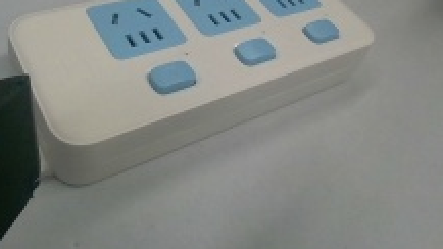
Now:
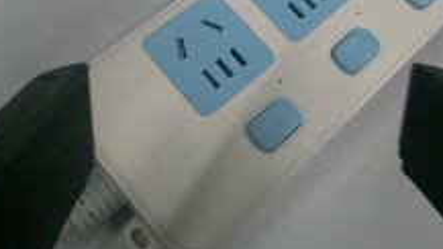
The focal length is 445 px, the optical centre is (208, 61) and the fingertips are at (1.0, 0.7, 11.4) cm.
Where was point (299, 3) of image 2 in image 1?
[217, 16]
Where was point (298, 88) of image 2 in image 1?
[200, 61]
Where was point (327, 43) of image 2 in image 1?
[232, 43]
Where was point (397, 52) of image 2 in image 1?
[291, 61]
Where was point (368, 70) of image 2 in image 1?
[263, 66]
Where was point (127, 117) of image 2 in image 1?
[55, 45]
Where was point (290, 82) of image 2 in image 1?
[194, 56]
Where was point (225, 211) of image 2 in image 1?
[110, 123]
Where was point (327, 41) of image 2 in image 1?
[233, 42]
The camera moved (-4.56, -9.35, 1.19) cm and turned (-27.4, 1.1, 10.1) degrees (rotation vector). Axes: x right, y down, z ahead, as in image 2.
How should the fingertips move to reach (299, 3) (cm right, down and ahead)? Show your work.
Match in image 1: (217, 16)
Lens distortion: small
With the camera's turn undone = (217, 16) rotated by (27.4, -1.1, -10.1) degrees = (178, -229)
Disparity in y = -229 − 3 = -232 px
Pixels from centre = -229 − 61 = -290 px
Depth = (focal length × move down − pixels from centre × move ahead) / disparity = (445 × (-9.35) − (-290) × 1.19) / (-232) = (-4160.75 − (-345.1)) / (-232) = -3815.65 / (-232) = 16.4 cm
Right of the camera = (x − centre x) × depth / focal length = (299 − 208) × 16.4 / 445 = 3.4 cm
Down from the camera = (y − centre y) × depth / focal length = (3 − 61) × 16.4 / 445 = -2.1 cm
From the fingertips = (right, down, depth) − fingertips = (3.4, -2.1, 16.4) − (1.0, 0.7, 11.4) = (2.4, -2.8, 5.0) cm
Between the fingers? no
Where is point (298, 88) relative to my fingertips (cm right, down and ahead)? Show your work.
Match in image 1: (200, 61)
Lens distortion: small
With the camera's turn undone = (200, 61) rotated by (27.4, -1.1, -10.1) degrees = (169, -166)
Disparity in y = -166 − 88 = -254 px
Pixels from centre = -166 − 61 = -227 px
Depth = (focal length × move down − pixels from centre × move ahead) / disparity = (445 × (-9.35) − (-227) × 1.19) / (-254) = (-4160.75 − (-270.13)) / (-254) = -3890.62 / (-254) = 15.3 cm
Right of the camera = (x − centre x) × depth / focal length = (298 − 208) × 15.3 / 445 = 3.1 cm
Down from the camera = (y − centre y) × depth / focal length = (88 − 61) × 15.3 / 445 = 0.9 cm
From the fingertips = (right, down, depth) − fingertips = (3.1, 0.9, 15.3) − (1.0, 0.7, 11.4) = (2.1, 0.2, 3.9) cm
Between the fingers? no
